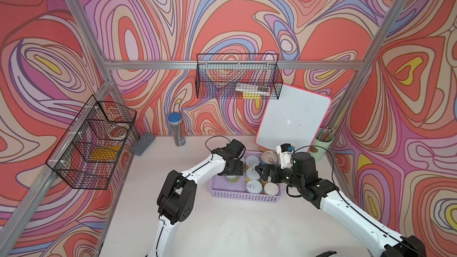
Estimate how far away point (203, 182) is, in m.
0.620
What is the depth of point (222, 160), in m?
0.690
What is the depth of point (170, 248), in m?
0.648
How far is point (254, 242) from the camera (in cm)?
84.1
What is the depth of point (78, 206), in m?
0.778
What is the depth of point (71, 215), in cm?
73.9
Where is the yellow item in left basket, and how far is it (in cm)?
(103, 153), 72.8 cm
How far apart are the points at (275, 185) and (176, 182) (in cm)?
51.5
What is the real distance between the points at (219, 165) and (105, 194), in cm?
61.1
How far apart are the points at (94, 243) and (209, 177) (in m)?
0.639
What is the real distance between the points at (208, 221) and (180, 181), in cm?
39.5
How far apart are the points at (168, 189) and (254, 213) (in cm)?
49.3
